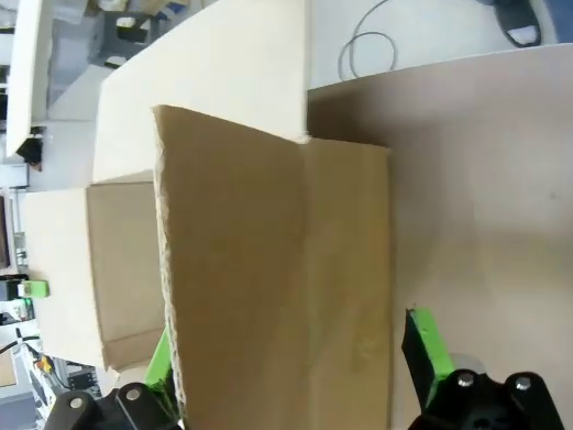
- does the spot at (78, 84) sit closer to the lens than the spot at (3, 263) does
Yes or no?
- no
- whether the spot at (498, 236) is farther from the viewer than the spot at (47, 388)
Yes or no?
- no
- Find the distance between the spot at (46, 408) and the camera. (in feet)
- 6.2 feet
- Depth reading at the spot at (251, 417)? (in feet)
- 0.5 feet
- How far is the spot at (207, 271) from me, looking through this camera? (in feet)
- 0.5 feet
